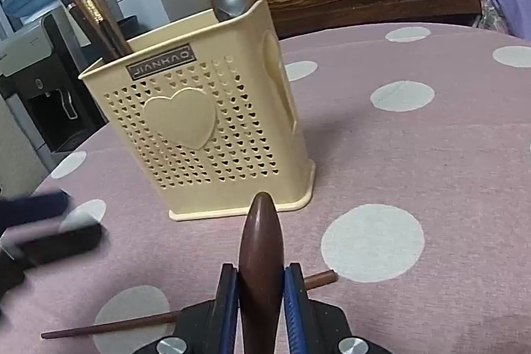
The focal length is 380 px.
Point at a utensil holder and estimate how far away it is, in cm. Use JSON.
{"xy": [208, 127], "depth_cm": 26.0}
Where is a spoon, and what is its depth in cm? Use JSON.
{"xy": [257, 336], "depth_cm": 11.4}
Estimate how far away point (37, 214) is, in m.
0.191
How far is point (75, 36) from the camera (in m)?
0.860
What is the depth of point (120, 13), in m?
1.011
